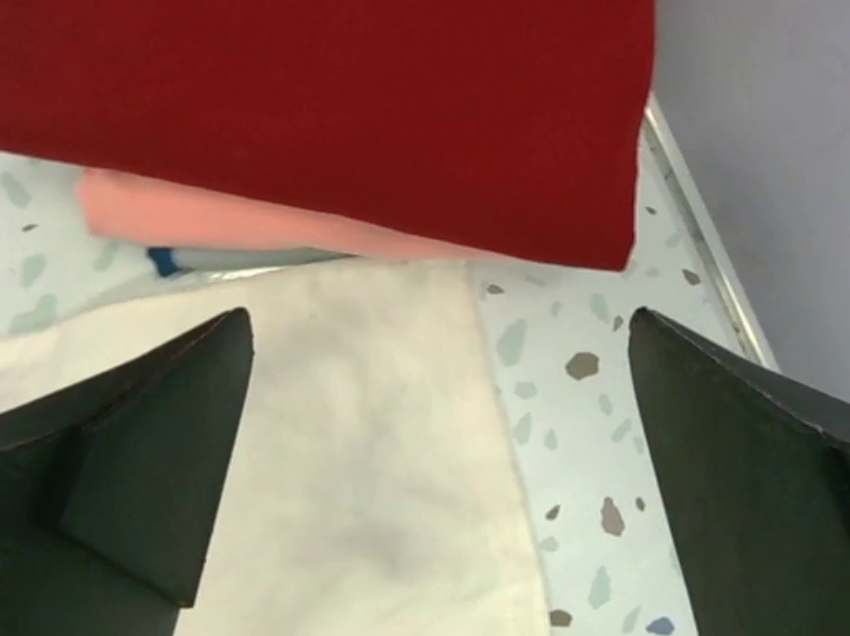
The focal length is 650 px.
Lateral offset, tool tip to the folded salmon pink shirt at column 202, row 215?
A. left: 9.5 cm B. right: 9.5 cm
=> A.
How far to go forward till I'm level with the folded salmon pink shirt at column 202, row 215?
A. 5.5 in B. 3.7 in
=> B.
